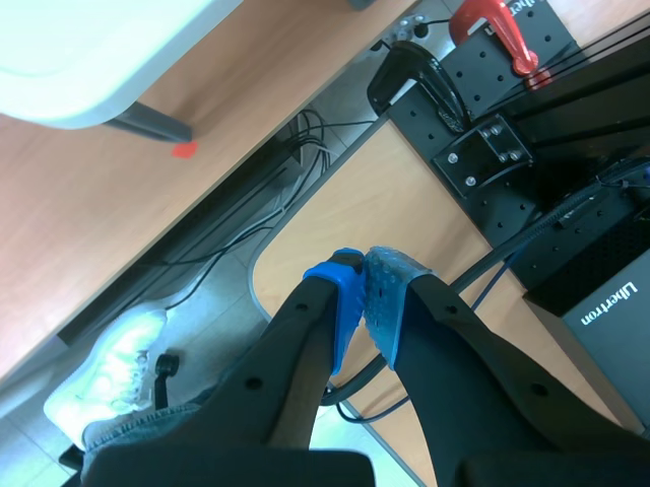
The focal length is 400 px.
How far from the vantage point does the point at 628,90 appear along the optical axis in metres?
0.230

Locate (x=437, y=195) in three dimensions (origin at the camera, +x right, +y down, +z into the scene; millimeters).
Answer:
(116, -60, 427)

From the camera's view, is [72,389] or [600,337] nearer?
[600,337]

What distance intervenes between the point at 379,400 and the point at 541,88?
1.150 ft

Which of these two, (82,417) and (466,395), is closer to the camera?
(466,395)

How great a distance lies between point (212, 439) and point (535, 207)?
0.440 meters

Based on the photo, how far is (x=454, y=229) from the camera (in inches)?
17.01

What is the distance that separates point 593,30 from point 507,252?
246 mm

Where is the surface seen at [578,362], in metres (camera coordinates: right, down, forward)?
(0.271, 0.121, 0.429)

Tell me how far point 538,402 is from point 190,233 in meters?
0.594

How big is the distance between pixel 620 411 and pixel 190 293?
3.409 ft

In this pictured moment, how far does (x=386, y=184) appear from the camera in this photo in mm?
424

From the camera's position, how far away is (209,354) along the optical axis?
120.3cm

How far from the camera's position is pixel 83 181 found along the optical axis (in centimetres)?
43.4

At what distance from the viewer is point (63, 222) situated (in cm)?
44.1

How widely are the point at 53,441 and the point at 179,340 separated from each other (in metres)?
0.513

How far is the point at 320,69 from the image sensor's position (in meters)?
0.418

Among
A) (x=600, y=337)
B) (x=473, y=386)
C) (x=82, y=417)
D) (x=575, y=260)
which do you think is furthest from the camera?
(x=82, y=417)

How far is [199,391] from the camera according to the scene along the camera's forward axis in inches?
48.17

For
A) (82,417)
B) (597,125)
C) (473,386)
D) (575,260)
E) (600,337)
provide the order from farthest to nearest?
(82,417) > (575,260) > (600,337) > (597,125) > (473,386)

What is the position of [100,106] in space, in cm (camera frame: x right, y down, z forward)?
(-12.5, -8.0, 21.7)

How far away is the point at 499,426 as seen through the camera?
0.069 meters
